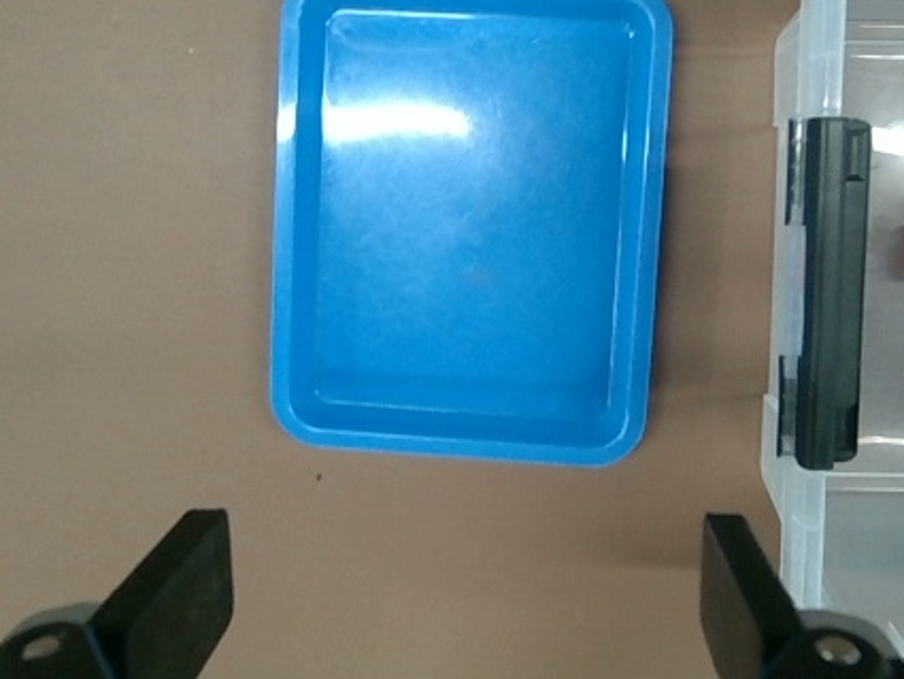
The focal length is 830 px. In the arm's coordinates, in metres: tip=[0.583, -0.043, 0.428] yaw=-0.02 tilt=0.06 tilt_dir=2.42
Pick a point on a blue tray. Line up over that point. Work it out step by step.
Blue tray: pixel (475, 116)
Spot straight below the gripper: (531, 308)
Error right in the picture ~ -0.036 m
Error up in the picture ~ 0.137 m
Picture right, in the arm's axes = (cos(yaw), sin(yaw)) = (cos(-0.02), sin(-0.02)) = (1.000, -0.020)
Picture up, in the arm's axes = (-sin(yaw), cos(yaw)) = (0.020, 1.000)
Move = error right * picture right + error up * picture up = -0.036 * (1.000, -0.020) + 0.137 * (0.020, 1.000) = (-0.033, 0.138) m
Goal = tip + move = (0.583, -0.043) + (-0.033, 0.138) = (0.550, 0.095) m
Length of the move = sqrt((-0.033)**2 + 0.138**2) = 0.142 m
Already lined up (within 0.02 m)? 0.142 >= 0.02, so no
